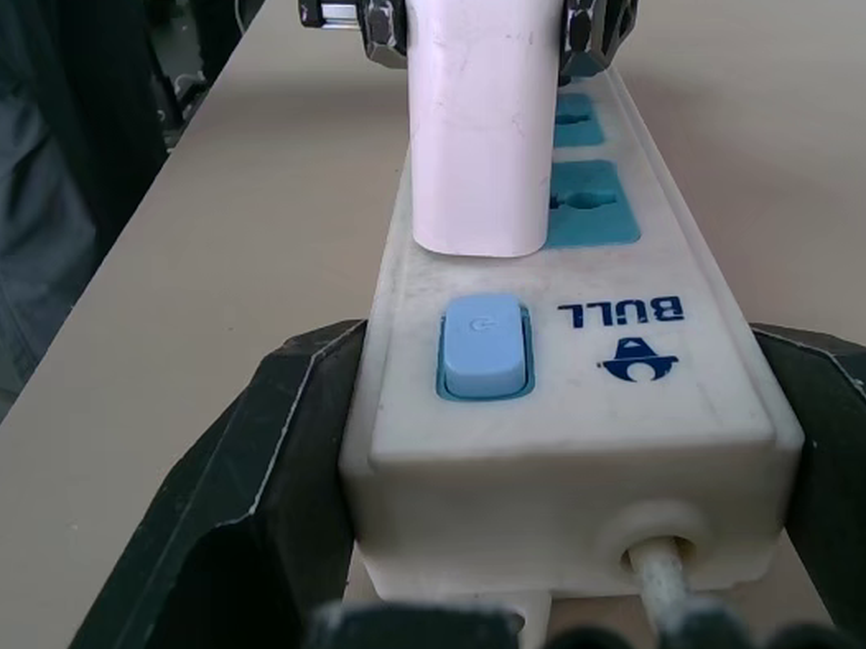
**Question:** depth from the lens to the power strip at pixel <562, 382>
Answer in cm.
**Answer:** Around 8.2 cm.

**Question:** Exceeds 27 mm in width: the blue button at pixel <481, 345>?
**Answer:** no

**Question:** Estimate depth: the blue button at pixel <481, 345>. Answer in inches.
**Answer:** I'd say 3.3 in.

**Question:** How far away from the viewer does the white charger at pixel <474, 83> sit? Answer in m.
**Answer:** The camera is 0.094 m from the white charger at pixel <474, 83>.

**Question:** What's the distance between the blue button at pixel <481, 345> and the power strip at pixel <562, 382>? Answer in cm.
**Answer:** 1.1 cm or so.

